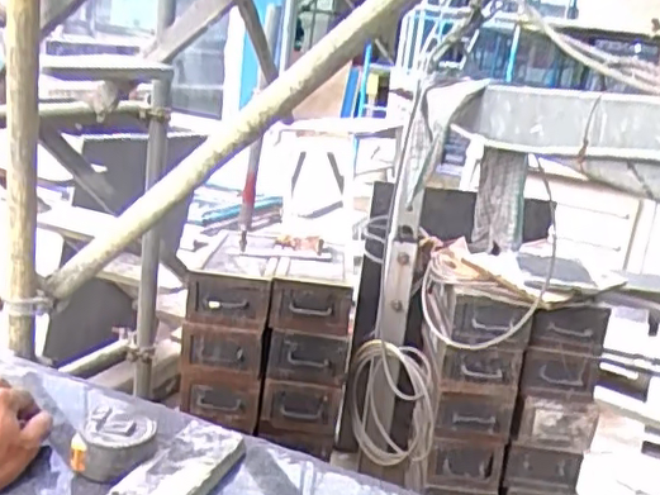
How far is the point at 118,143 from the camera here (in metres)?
2.399

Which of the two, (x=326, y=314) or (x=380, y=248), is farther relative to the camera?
(x=380, y=248)

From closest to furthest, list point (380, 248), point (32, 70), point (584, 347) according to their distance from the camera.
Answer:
point (32, 70)
point (584, 347)
point (380, 248)

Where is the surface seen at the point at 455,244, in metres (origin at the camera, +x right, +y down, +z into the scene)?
(0.380, -0.007, 2.235)

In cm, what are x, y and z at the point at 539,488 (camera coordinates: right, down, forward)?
(61.6, 70.9, 214.3)

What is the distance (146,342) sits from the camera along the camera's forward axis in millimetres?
2275

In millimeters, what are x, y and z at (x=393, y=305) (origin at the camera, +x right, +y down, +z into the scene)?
(197, 182, 2296)

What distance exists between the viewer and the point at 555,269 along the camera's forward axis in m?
2.029

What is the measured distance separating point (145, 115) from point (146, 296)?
573 millimetres

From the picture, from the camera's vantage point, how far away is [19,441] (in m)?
0.653

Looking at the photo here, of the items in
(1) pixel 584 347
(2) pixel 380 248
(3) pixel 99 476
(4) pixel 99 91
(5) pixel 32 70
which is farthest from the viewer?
(2) pixel 380 248

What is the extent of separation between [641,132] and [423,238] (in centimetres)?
179.9

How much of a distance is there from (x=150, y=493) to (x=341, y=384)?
1.408 metres

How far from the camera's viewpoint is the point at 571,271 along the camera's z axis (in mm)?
2075

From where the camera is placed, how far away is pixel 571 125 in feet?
2.877

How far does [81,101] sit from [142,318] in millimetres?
738

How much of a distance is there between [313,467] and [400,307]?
5.051 feet

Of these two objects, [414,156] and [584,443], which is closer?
[414,156]

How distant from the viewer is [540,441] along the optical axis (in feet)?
6.928

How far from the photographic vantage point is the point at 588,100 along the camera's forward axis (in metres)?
0.784

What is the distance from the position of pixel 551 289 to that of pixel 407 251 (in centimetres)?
43.9

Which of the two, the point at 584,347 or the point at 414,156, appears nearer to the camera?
the point at 414,156

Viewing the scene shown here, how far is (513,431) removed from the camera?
2119mm
